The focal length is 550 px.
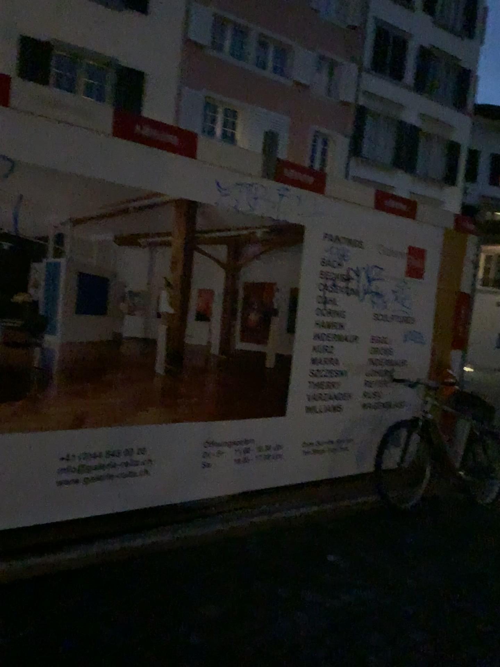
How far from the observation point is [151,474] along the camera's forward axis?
3146 mm

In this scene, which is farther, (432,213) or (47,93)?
(432,213)

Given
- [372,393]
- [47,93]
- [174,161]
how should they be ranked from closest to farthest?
[47,93] → [174,161] → [372,393]

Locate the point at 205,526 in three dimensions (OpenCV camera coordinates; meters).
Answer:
(-0.25, 1.17, 3.23)

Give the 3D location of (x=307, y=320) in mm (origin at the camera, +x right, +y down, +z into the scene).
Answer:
(391, -38, 3707)

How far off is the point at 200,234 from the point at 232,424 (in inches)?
46.9

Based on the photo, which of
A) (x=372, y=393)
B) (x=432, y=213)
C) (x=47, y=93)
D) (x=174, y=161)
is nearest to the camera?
(x=47, y=93)

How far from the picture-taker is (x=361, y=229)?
4.02 metres

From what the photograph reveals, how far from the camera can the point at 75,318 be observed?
280 centimetres

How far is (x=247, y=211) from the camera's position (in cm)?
337

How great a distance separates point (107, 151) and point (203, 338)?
1165 mm

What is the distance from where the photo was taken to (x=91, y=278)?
2834 mm

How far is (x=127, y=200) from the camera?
292 cm

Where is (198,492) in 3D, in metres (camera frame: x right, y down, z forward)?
(-0.31, 1.01, 3.36)

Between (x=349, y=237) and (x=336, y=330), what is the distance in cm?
68

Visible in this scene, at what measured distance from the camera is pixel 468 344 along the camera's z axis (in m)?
4.74

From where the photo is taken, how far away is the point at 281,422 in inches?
146

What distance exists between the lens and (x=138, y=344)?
3033 mm

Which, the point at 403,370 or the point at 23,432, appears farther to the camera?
the point at 403,370

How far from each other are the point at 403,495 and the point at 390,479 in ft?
0.92

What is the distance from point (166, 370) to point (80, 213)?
968 millimetres

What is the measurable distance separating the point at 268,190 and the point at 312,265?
23.4 inches
